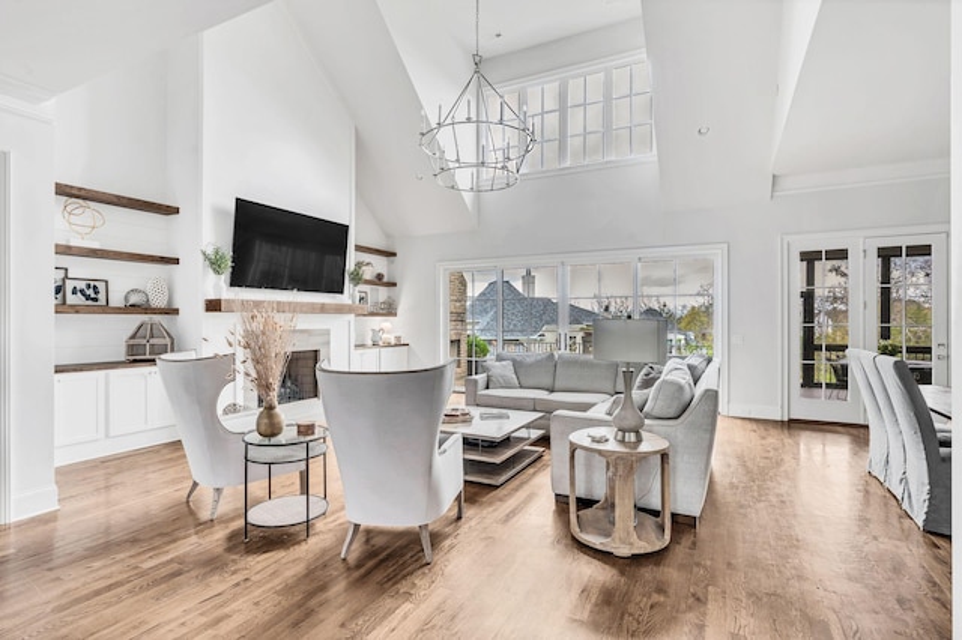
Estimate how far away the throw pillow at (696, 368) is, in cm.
445.1
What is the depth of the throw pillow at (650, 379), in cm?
427.7
